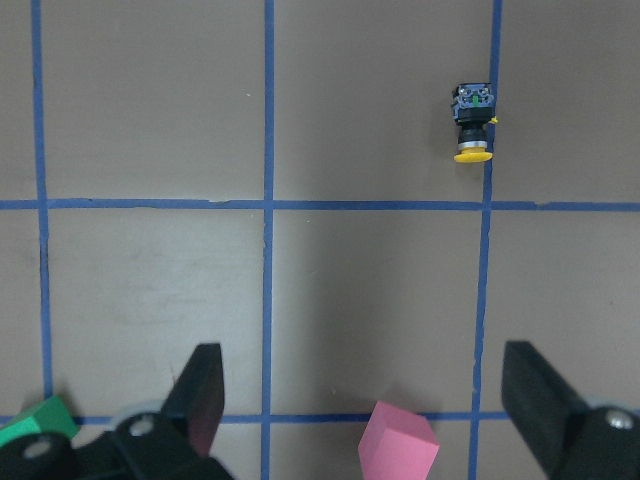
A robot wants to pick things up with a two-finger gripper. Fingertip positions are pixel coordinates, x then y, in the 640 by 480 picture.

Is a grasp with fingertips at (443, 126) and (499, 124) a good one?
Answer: Yes

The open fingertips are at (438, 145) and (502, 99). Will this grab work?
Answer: Yes

